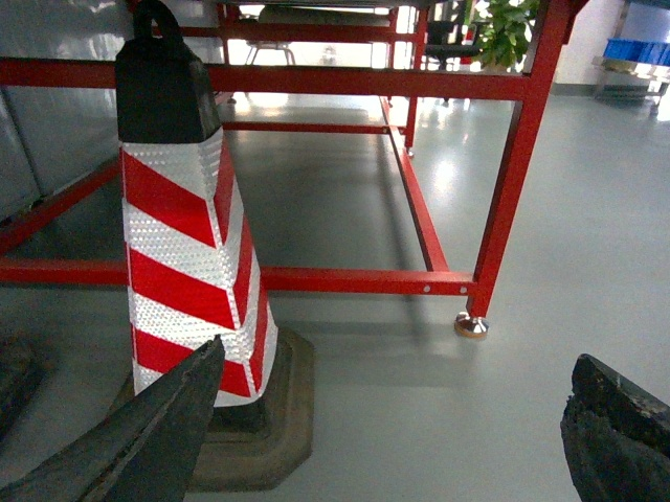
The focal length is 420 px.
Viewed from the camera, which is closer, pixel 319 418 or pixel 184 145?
pixel 184 145

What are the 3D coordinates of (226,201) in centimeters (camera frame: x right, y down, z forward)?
(-15.8, -7.9, 57.1)

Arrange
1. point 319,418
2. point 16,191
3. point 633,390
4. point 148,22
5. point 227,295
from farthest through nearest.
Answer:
1. point 16,191
2. point 319,418
3. point 227,295
4. point 148,22
5. point 633,390

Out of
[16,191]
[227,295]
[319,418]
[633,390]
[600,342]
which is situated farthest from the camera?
[16,191]

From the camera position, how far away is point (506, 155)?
767mm

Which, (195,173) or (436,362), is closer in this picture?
(195,173)

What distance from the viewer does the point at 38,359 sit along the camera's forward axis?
86.2 centimetres

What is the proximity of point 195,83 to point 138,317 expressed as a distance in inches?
12.78

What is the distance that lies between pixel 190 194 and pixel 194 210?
2.2cm

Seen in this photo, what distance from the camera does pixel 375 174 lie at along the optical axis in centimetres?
187.7

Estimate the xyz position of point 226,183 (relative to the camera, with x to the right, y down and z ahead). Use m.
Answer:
(-0.160, -0.105, 0.576)

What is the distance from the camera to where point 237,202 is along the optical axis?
61.9 cm

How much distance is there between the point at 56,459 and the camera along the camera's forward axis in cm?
6.7

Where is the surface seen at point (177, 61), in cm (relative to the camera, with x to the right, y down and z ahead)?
(-18.7, -22.5, 47.1)

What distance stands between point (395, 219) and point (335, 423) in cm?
85.5

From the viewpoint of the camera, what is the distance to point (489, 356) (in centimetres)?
92.0

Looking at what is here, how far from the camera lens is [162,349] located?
61.0 cm

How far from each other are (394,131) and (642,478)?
6.521ft

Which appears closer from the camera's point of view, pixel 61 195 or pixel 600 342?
pixel 600 342

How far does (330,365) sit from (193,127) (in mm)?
566

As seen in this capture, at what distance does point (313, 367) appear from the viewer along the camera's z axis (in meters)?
0.838

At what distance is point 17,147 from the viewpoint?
4.022 ft

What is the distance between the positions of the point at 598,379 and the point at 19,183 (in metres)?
1.556
